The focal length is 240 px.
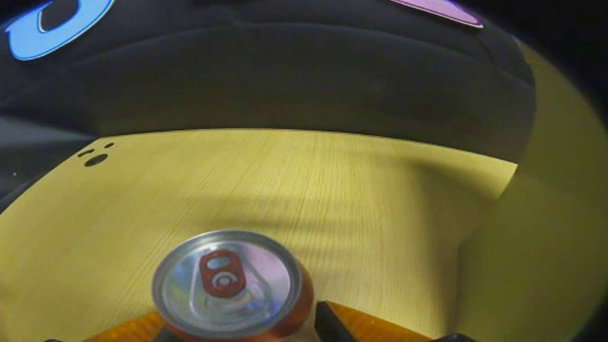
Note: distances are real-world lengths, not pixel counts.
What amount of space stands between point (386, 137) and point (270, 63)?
9.93 inches

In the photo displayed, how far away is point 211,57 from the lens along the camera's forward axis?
31.3 cm

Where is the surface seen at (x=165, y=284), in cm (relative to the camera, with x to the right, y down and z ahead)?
(-4.7, 4.3, 6.4)

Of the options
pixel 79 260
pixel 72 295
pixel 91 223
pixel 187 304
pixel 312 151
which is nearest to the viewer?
pixel 187 304

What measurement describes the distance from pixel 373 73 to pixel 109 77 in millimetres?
477

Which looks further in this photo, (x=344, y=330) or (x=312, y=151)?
(x=312, y=151)

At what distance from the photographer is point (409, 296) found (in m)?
0.164

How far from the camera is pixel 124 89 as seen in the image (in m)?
0.343

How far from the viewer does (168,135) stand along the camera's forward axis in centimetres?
41.9

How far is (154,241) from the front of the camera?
0.189 meters

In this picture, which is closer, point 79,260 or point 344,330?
point 344,330

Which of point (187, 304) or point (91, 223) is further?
point (91, 223)

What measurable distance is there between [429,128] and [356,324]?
42.3 centimetres

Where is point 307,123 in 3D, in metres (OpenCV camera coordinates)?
(0.011, -0.099, 0.425)

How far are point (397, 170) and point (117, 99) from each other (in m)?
0.543

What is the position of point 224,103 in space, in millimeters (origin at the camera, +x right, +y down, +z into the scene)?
(-130, -144, 394)

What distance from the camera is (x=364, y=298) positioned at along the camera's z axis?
16.2cm

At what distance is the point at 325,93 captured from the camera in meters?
0.368

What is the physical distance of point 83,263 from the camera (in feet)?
0.483

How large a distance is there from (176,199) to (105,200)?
0.117 m

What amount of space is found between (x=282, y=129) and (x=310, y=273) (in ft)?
1.048

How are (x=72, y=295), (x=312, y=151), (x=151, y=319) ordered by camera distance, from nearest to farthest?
1. (x=151, y=319)
2. (x=72, y=295)
3. (x=312, y=151)

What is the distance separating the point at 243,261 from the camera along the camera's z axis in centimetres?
7.6
